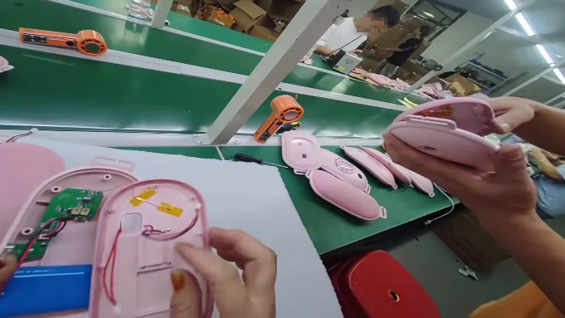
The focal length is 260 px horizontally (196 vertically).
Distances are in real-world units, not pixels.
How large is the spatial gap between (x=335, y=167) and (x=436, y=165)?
0.369 metres

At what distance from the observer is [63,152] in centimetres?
32.4

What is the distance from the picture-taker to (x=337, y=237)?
0.541 m

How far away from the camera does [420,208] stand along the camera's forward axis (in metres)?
0.795

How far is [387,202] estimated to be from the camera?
2.401 feet

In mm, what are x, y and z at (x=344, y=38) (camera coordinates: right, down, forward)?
(471, -1202, 1886)

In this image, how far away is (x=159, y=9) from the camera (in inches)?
30.69

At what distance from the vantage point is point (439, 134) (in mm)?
251

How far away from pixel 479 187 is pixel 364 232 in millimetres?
356

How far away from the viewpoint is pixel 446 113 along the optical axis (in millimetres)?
286

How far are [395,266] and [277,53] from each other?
985 mm

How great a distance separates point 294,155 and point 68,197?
0.452 metres

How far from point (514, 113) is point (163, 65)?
67.0 centimetres

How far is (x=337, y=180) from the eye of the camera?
61.8 centimetres

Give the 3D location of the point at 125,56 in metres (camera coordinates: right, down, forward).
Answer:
(-0.384, -0.328, 0.564)

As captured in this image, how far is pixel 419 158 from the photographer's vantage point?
0.289 metres

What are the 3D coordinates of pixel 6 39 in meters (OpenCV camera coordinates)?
(-0.563, -0.318, 0.439)
